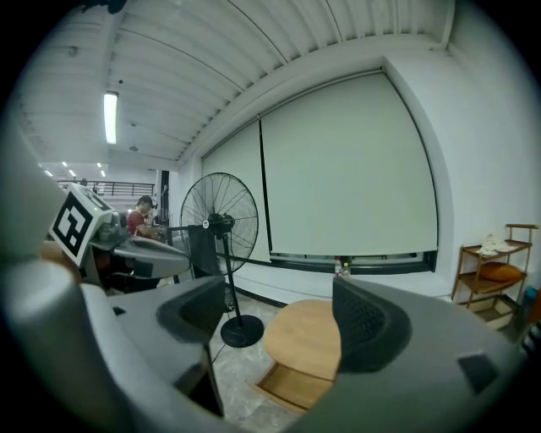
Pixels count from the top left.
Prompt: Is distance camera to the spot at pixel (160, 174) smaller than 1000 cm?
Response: Yes.

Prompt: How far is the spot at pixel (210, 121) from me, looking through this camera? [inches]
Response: About 74.9 in.

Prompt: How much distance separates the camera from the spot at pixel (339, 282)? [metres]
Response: About 0.087 m.

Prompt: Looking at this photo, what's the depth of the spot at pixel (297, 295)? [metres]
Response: About 1.184 m.

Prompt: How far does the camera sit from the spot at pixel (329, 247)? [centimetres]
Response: About 119.4 cm.

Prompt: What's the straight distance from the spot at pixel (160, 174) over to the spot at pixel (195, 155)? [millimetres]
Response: About 4040 mm.

